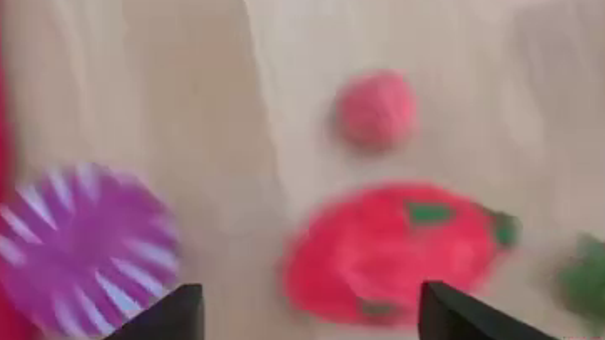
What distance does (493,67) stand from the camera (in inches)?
9.24

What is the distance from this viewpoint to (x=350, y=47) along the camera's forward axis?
0.744 feet

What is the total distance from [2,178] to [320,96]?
12.2 centimetres

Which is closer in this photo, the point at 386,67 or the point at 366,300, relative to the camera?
the point at 366,300

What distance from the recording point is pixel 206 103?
21.1cm

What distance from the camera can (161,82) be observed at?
0.21 m

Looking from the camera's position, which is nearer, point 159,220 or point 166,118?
point 159,220

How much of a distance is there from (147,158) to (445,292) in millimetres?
135

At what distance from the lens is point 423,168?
0.714 ft

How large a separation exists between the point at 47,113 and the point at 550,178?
19.9 cm

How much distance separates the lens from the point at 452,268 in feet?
0.54

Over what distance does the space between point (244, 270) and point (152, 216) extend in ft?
0.15

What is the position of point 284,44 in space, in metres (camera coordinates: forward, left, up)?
(0.223, 0.008, 0.050)

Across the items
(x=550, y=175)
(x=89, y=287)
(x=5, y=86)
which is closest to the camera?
(x=89, y=287)

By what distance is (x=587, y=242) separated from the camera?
21.9 cm

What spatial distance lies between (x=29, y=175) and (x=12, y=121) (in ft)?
0.07

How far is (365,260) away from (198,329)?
0.08 meters

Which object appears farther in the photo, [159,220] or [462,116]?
[462,116]

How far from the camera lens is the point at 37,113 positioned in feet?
0.65

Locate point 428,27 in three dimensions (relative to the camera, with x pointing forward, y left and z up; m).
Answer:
(0.235, -0.052, 0.059)

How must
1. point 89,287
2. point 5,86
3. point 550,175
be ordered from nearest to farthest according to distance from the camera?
point 89,287, point 5,86, point 550,175

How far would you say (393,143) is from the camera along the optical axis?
20.4 cm

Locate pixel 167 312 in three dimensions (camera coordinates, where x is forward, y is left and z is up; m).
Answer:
(0.086, 0.022, -0.023)
